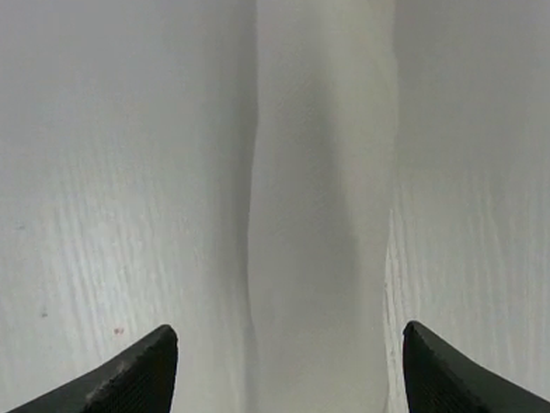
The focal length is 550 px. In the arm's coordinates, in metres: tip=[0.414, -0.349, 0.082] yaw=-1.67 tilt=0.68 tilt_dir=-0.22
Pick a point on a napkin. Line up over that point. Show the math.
Napkin: pixel (317, 246)
Going straight down, the gripper lands at: (272, 277)
Error right in the picture ≈ 0.018 m
Error up in the picture ≈ 0.012 m
Picture right, in the arm's axes = (cos(yaw), sin(yaw)) = (cos(-1.67), sin(-1.67)) = (-0.099, -0.995)
Picture up, in the arm's axes = (-sin(yaw), cos(yaw)) = (0.995, -0.099)
Move = error right × picture right + error up × picture up = 0.018 × (-0.099, -0.995) + 0.012 × (0.995, -0.099) = (0.010, -0.019) m
Goal = tip + move = (0.414, -0.349) + (0.010, -0.019) = (0.424, -0.368) m
Distance to move = √(0.010² + (-0.019)²) = 0.021 m
Lined up before moving (within 0.02 m)? 0.021 ≥ 0.02, so no
